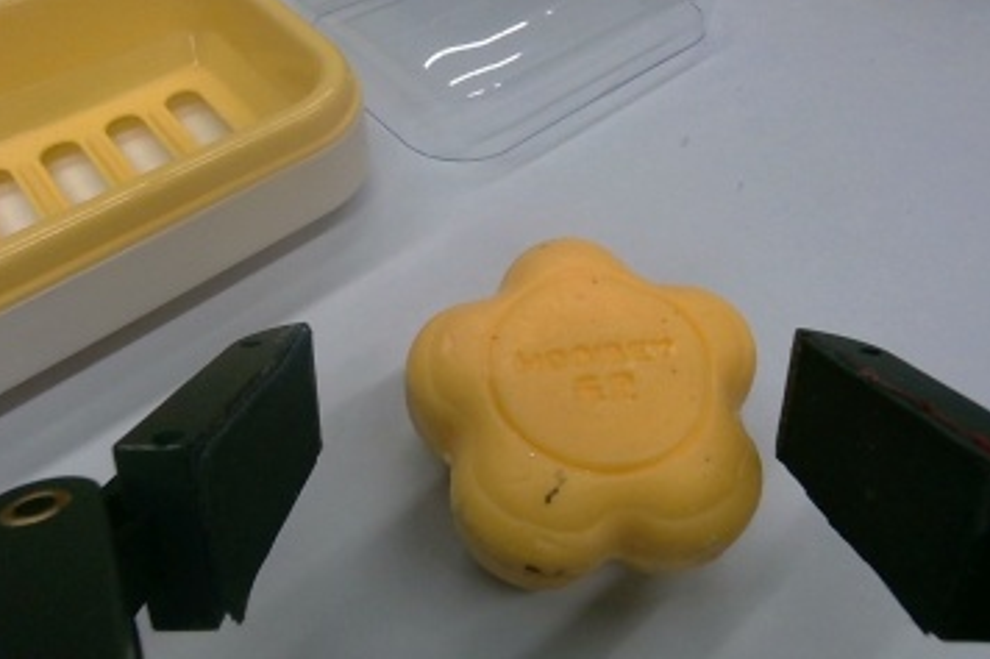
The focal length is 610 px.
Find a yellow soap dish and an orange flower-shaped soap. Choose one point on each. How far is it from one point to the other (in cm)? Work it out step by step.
Yellow soap dish: at (107, 109), depth: about 16.9 cm
Orange flower-shaped soap: at (582, 373), depth: about 9.9 cm
Offset in the image plane: about 14.1 cm
Depth offset = 16.9 - 9.9 = 7.0 cm
Distance = sqrt(offset in the image plane^2 + depth offset^2) = sqrt(14.1^2 + 7.0^2) = 15.7 cm
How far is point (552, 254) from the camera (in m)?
0.115
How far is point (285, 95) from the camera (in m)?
0.162
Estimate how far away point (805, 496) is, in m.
0.125
